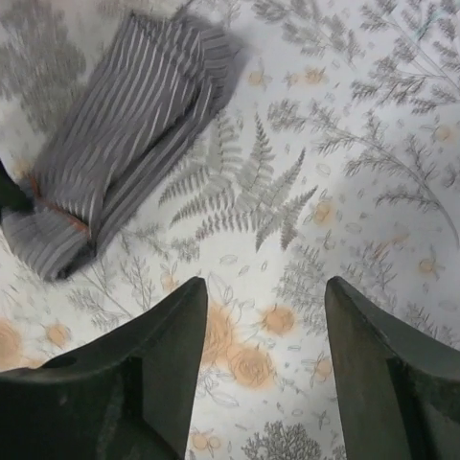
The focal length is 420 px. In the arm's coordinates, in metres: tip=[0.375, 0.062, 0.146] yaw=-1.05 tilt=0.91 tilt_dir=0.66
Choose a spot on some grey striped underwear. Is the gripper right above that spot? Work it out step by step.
Grey striped underwear: at (157, 93)
Where the gripper would land: (305, 266)
Offset right in the image ≈ -0.107 m
Offset up in the image ≈ 0.127 m
Image right, in the arm's axes = (cos(yaw), sin(yaw)) = (cos(-1.05), sin(-1.05)) = (0.498, -0.867)
Image up, in the arm's axes = (-sin(yaw), cos(yaw)) = (0.867, 0.498)
Move = offset right × image right + offset up × image up = -0.107 × (0.498, -0.867) + 0.127 × (0.867, 0.498) = (0.057, 0.156) m
Target = tip + move = (0.375, 0.062) + (0.057, 0.156) = (0.432, 0.218) m
Distance to move = √(0.057² + 0.156²) = 0.166 m
Lined up (within 0.02 m)? 0.166 ≥ 0.02, so no
